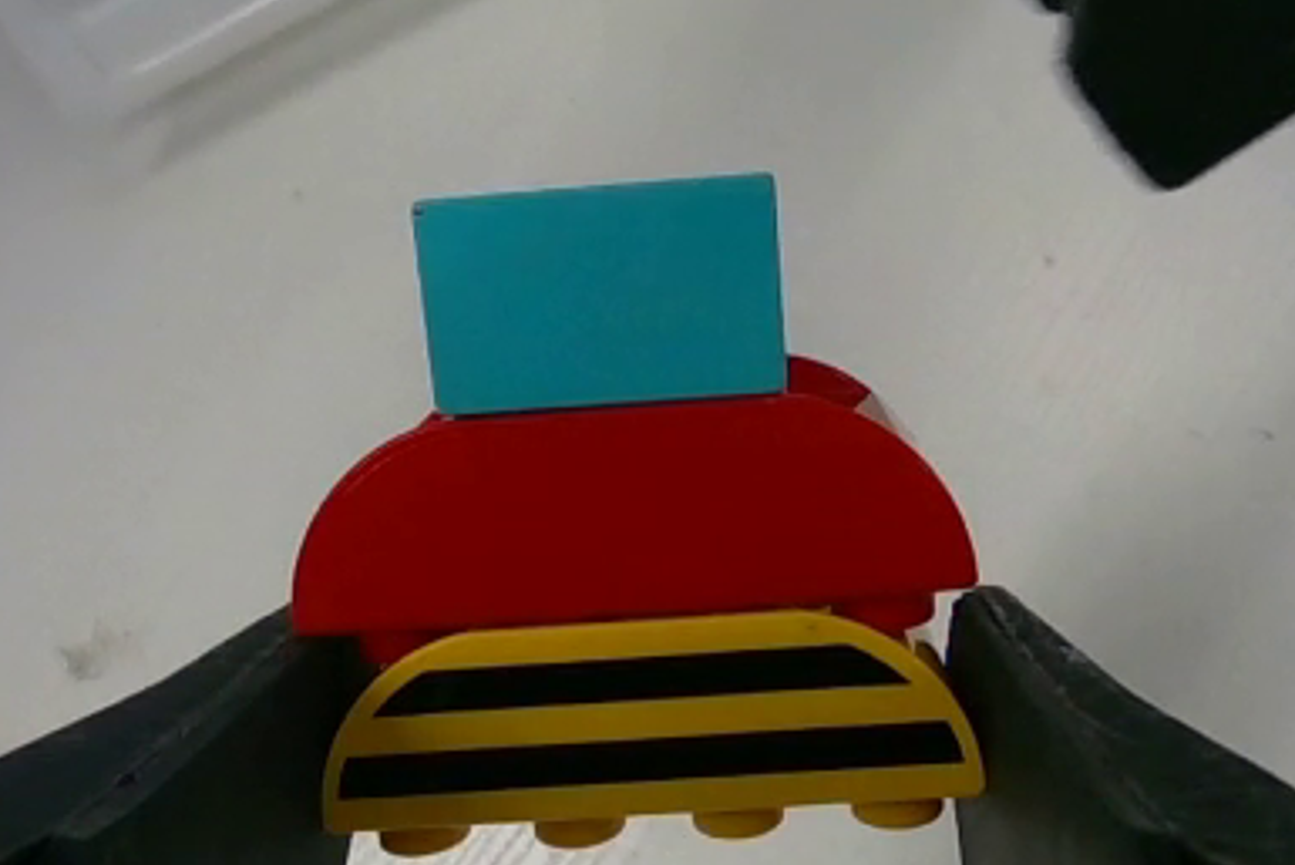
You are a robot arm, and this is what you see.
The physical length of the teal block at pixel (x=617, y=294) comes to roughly 0.032 m.
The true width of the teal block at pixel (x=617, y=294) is 0.019 m.
